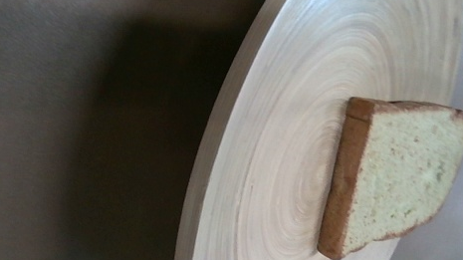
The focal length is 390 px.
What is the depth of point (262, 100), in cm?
17.5
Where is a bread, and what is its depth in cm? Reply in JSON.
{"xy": [397, 173], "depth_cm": 27.4}
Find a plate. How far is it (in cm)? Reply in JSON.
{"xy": [286, 189], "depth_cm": 22.8}
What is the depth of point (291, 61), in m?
0.183
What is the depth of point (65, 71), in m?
0.136
